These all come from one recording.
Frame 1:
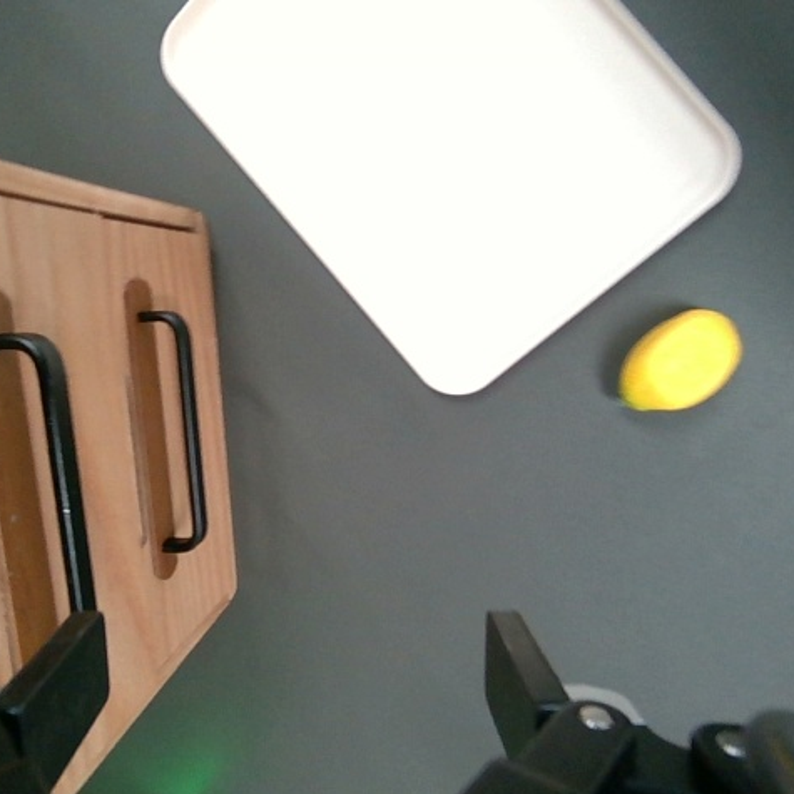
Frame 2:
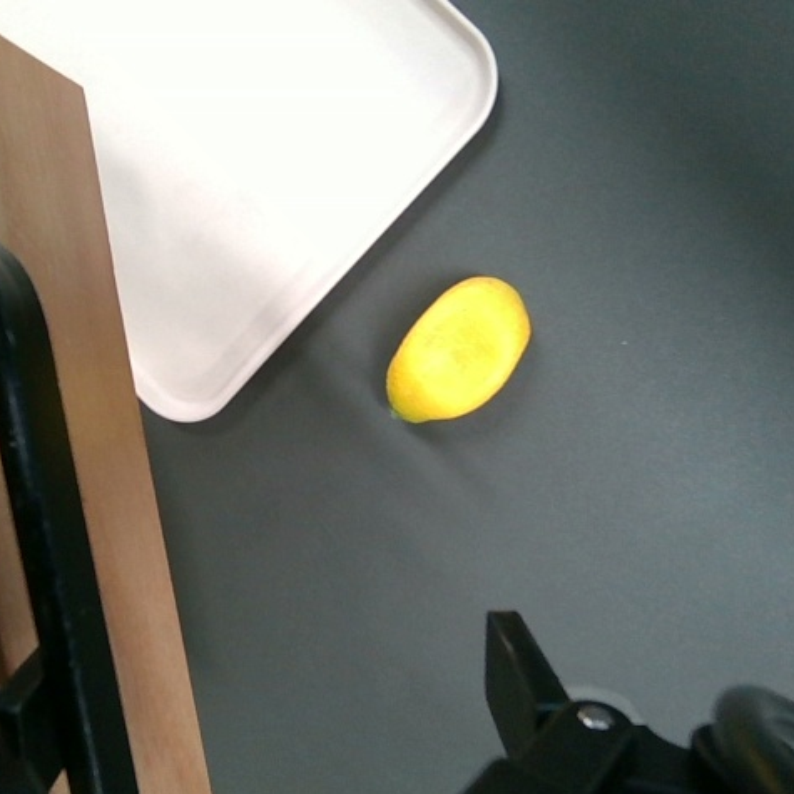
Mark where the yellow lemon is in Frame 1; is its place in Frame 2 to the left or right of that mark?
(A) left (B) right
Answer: A
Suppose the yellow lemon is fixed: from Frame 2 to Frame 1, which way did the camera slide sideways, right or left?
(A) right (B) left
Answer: B
